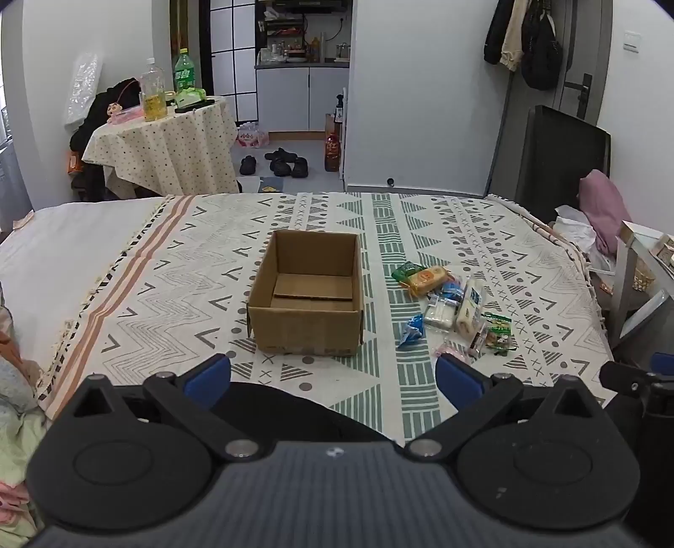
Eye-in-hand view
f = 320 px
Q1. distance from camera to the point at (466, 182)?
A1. 177.0 cm

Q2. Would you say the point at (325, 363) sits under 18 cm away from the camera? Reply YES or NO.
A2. NO

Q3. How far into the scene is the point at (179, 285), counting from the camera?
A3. 56.3 cm

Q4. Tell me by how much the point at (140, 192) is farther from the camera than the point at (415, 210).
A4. 36.3 cm

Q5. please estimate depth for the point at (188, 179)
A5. 96.4 cm

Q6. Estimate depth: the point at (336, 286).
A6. 56.1 cm

